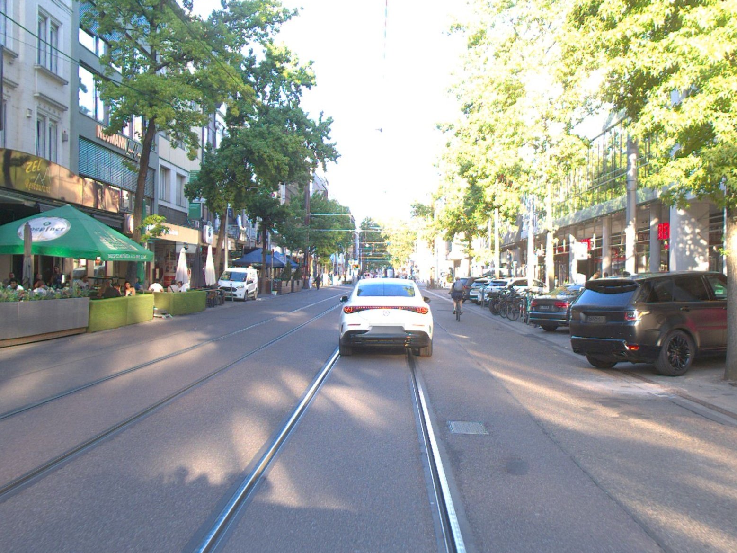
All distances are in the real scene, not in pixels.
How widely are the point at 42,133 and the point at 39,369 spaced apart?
66.7ft

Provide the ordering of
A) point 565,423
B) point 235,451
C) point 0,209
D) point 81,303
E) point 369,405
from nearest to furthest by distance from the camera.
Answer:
point 235,451 → point 565,423 → point 369,405 → point 81,303 → point 0,209

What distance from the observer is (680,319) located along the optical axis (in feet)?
42.5

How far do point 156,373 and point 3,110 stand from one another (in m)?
18.9

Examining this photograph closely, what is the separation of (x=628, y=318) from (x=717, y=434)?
504 centimetres

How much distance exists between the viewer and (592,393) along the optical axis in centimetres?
1067

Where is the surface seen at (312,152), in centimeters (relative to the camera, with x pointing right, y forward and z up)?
(-315, 4326, 667)

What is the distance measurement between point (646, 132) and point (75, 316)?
48.3 feet

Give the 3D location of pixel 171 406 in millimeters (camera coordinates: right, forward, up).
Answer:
(-2300, 9060, -1453)

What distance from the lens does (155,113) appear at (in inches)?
974

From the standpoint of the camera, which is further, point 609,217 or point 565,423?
point 609,217

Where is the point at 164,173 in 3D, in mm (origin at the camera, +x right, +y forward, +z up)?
(-12473, 47322, 5978)

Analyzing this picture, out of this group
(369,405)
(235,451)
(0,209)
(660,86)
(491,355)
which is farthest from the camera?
(0,209)

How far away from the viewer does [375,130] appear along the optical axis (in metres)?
23.7

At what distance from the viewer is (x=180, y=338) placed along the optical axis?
62.2 ft

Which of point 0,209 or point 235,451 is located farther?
point 0,209

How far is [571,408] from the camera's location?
9325 millimetres

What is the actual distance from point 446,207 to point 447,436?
1920 inches

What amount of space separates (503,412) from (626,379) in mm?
4590

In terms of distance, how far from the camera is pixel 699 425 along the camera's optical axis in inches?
334

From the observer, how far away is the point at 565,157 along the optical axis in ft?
89.7

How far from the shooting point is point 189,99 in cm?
2564
